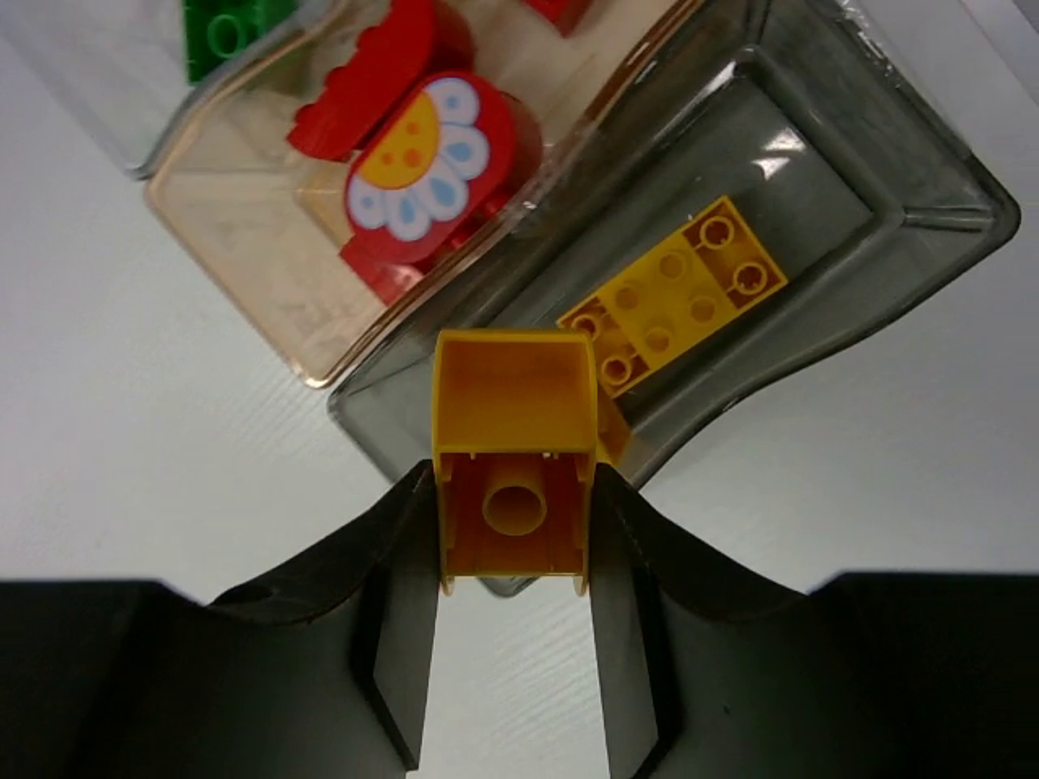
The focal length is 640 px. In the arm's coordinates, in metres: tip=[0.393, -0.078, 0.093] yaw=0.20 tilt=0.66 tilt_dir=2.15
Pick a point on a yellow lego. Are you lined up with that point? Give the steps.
Yellow lego: pixel (708, 271)
Where the gripper would land, going straight down: (513, 476)
Offset right in the image ≈ 0.040 m
Offset up in the image ≈ 0.043 m
Image right, in the arm's axes = (cos(yaw), sin(yaw)) = (cos(0.20), sin(0.20)) = (0.980, 0.199)
Image up, in the arm's axes = (-sin(yaw), cos(yaw)) = (-0.199, 0.980)
Move = offset right × image right + offset up × image up = 0.040 × (0.980, 0.199) + 0.043 × (-0.199, 0.980) = (0.031, 0.050) m
Goal = tip + move = (0.393, -0.078) + (0.031, 0.050) = (0.424, -0.028) m
Length of the move = √(0.031² + 0.050²) = 0.059 m
Lined up (within 0.02 m)? 0.059 ≥ 0.02, so no
